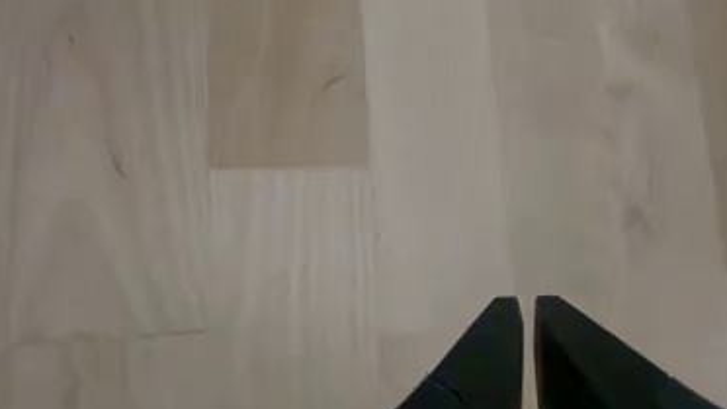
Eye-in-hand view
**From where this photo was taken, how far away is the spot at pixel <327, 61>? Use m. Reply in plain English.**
The spot at pixel <327, 61> lies at roughly 0.20 m from the camera.

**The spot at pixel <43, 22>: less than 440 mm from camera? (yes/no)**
yes

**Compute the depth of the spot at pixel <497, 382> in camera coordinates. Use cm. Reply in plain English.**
The spot at pixel <497, 382> sits 7 cm from the camera.

